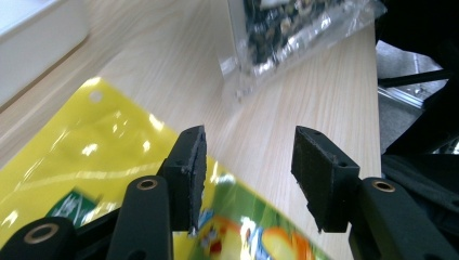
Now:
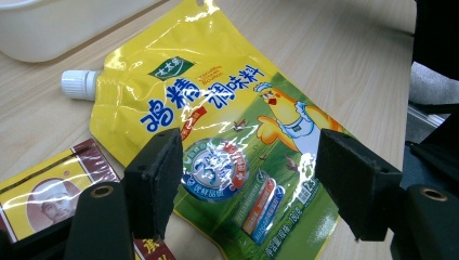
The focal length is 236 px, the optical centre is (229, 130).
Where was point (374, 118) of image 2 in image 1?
hidden
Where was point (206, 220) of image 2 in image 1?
out of view
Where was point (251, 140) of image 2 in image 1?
out of view
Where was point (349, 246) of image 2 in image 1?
out of view
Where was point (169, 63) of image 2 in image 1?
[59, 209]
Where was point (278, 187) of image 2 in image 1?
out of view
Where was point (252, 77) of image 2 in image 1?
hidden
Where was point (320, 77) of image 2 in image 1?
[279, 149]
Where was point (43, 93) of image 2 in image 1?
out of view
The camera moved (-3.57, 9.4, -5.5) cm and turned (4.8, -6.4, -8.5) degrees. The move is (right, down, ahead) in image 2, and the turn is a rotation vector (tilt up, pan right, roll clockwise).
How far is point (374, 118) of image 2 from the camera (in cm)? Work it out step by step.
Same point in image 1: hidden, so can't triangulate
Depth by eye: about 22.5 cm
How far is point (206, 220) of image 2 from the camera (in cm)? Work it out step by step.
Same point in image 1: out of view, so can't triangulate
Depth by eye: about 13.2 cm
